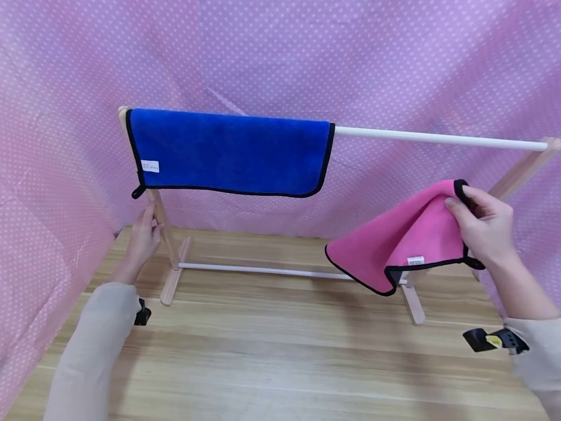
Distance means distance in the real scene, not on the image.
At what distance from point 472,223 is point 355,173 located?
0.275 m

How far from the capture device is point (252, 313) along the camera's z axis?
0.618 meters

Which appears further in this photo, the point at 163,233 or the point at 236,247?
the point at 236,247

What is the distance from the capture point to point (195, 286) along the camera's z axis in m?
0.655

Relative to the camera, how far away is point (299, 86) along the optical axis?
0.477 metres

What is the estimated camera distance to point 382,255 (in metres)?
0.502

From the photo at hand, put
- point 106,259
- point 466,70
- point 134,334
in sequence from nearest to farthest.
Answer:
point 466,70 → point 134,334 → point 106,259

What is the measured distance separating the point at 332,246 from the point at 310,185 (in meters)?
0.189

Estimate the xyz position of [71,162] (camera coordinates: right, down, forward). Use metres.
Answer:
(-0.466, -0.119, 0.571)

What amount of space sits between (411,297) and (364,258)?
0.263 m

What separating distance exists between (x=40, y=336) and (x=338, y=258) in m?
0.598

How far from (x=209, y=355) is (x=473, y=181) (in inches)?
27.90

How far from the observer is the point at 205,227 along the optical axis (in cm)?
78.6

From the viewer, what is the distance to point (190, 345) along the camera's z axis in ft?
1.807

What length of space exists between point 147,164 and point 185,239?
1.280 feet

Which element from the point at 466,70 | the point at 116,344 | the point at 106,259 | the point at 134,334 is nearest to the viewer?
the point at 116,344

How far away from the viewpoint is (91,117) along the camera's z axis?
20.38 inches

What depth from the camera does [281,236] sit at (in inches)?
32.34

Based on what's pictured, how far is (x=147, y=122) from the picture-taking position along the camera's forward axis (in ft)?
1.213

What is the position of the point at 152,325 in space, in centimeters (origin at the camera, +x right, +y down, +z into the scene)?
(-28.2, 28.2, 57.7)

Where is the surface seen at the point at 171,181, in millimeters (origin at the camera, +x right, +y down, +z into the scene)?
(-183, -54, 441)

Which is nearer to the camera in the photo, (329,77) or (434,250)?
(434,250)
